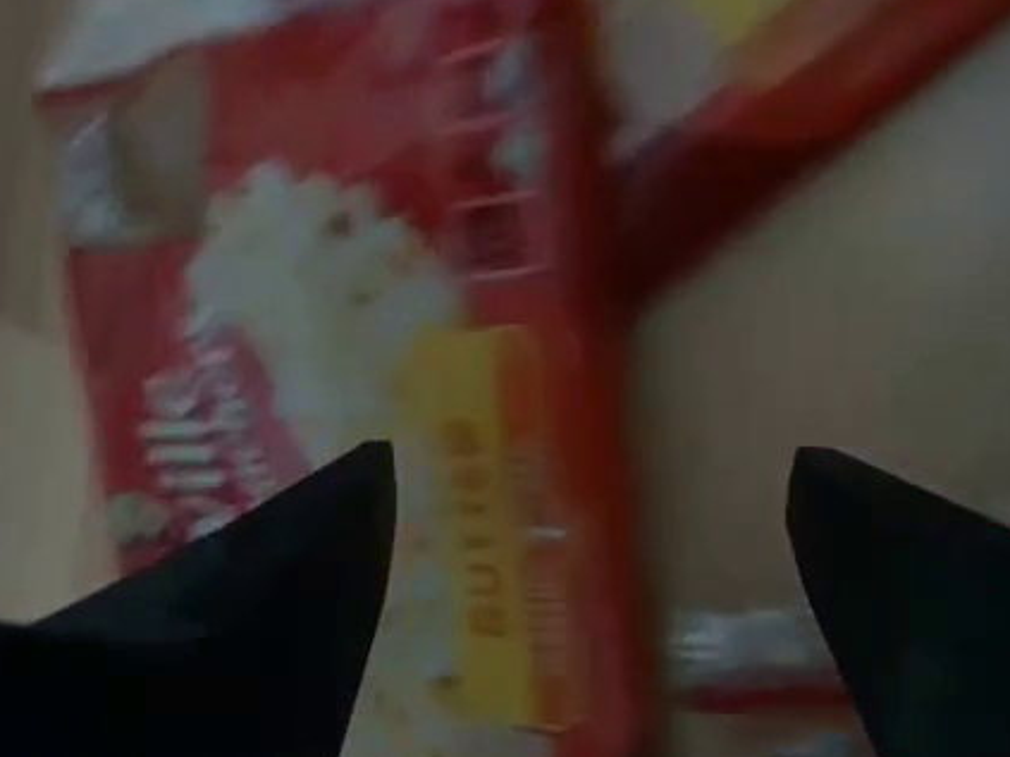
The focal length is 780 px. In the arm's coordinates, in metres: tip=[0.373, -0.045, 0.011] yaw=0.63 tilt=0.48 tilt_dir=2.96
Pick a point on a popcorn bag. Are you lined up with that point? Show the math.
Popcorn bag: at (340, 290)
Going straight down, the gripper lands at: (604, 483)
Gap right in the picture ≈ -0.040 m
Gap up in the picture ≈ 0.028 m
Picture right, in the arm's axes = (cos(yaw), sin(yaw)) = (cos(0.63), sin(0.63)) = (0.808, 0.589)
Picture up, in the arm's axes = (-sin(yaw), cos(yaw)) = (-0.589, 0.808)
Move = gap right × picture right + gap up × picture up = -0.040 × (0.808, 0.589) + 0.028 × (-0.589, 0.808) = (-0.049, -0.001) m
New position = tip + move = (0.373, -0.045) + (-0.049, -0.001) = (0.324, -0.046) m
Distance to move = √((-0.049)² + (-0.001)²) = 0.049 m
Lined up (within 0.02 m)? 0.049 ≥ 0.02, so no
